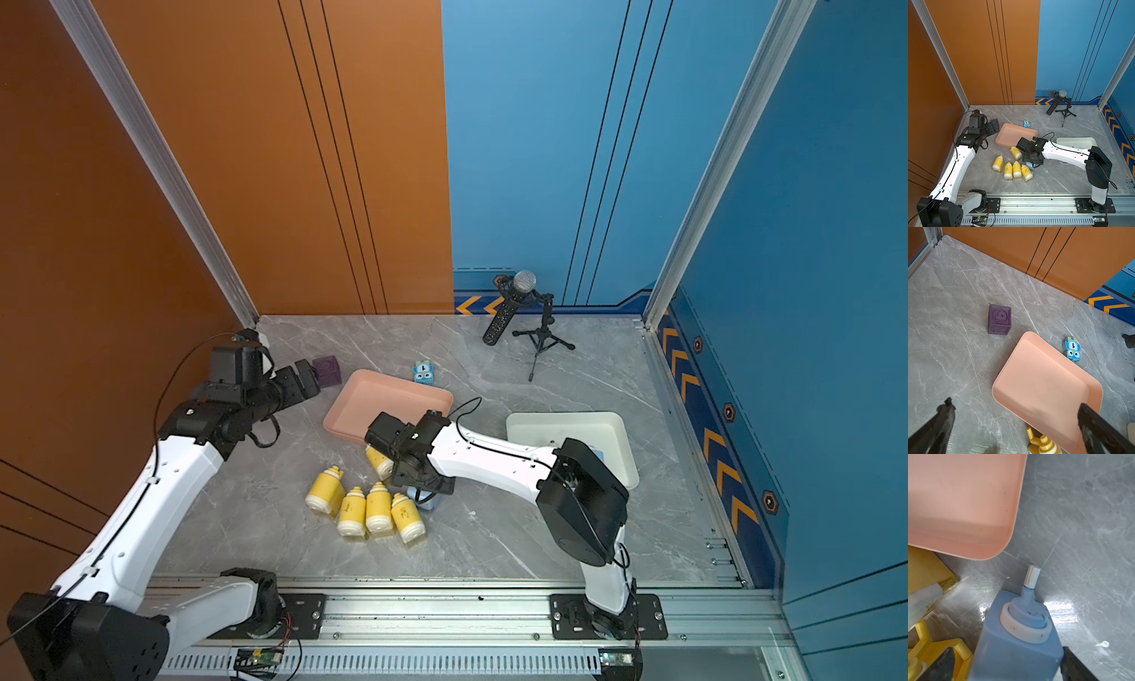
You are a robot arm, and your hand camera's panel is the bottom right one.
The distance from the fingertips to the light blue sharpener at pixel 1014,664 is 1.4 centimetres.
